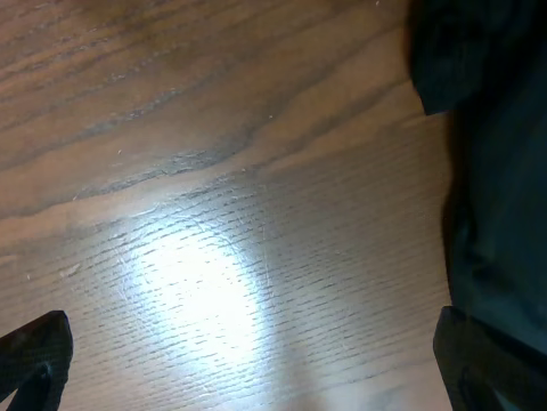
Prompt: What's the range from the camera to the point at (253, 337), in cm?
Response: 23.0

Prompt: Of the point at (290, 140) and the point at (252, 394), which is a longer way from the camera?
Response: point at (252, 394)

Prompt: Okay, the point at (250, 25) versus the point at (161, 272): which one's closer to the camera?
Response: point at (250, 25)

Prompt: Estimate the distance from the camera to the point at (147, 336). Give it in cm.
Response: 22.0

Prompt: Where along the depth axis is the point at (116, 303), counting from the camera, in cm?
Response: 20.9

Prompt: What's the 3D distance the point at (250, 25) to the point at (290, 140), in cm?
Response: 5.7

Prompt: What is the Euclidean distance between the point at (253, 337) and the point at (147, 336), in cm?
Response: 6.5

